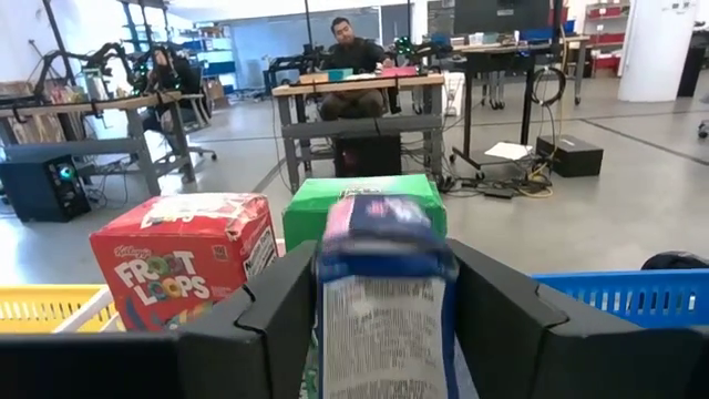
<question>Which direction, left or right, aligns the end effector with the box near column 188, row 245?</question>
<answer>left</answer>
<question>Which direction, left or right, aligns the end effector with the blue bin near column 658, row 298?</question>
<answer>right</answer>
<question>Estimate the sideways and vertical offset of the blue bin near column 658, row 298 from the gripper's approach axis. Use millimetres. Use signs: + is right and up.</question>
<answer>[171, -76]</answer>
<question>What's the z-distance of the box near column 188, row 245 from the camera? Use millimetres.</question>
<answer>156</answer>
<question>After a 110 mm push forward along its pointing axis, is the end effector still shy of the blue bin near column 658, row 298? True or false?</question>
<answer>false</answer>
